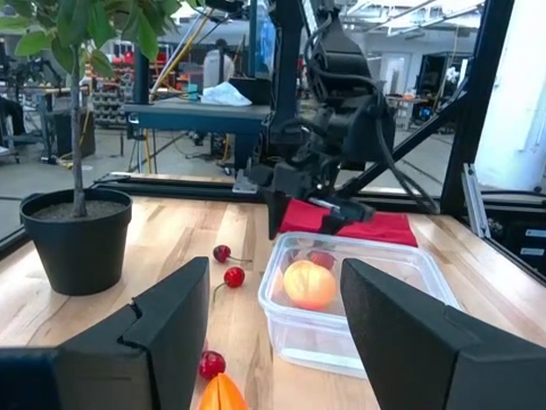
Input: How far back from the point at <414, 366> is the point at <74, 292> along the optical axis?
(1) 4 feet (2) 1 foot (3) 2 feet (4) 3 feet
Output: 2
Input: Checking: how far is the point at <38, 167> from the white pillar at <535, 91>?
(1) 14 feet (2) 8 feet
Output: 1
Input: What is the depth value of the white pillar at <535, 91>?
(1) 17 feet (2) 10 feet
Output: 2
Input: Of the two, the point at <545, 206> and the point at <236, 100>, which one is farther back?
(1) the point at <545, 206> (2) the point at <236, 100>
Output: 2
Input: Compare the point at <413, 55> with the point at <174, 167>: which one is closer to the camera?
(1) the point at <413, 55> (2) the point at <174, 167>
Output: 2
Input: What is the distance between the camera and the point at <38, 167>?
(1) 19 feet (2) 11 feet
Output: 2
